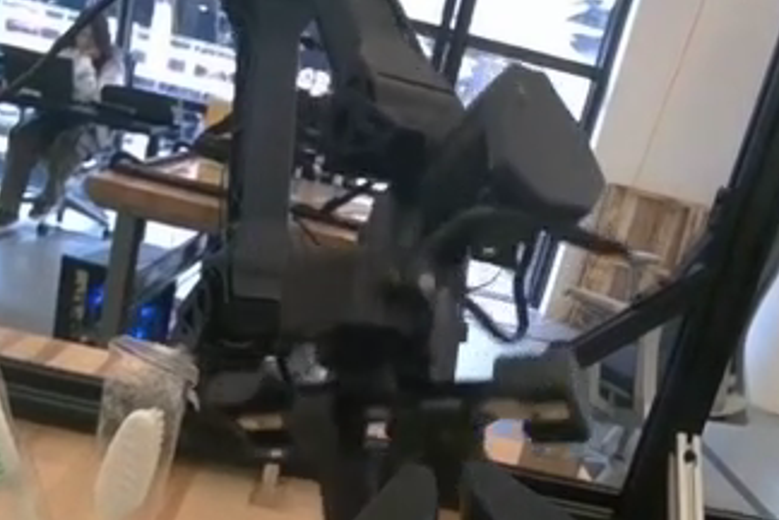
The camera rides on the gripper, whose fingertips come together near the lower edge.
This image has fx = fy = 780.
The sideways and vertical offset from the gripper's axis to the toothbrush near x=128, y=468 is 8.3 centimeters left and 5.0 centimeters down.
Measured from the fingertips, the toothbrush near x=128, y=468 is 14.0 centimeters away.
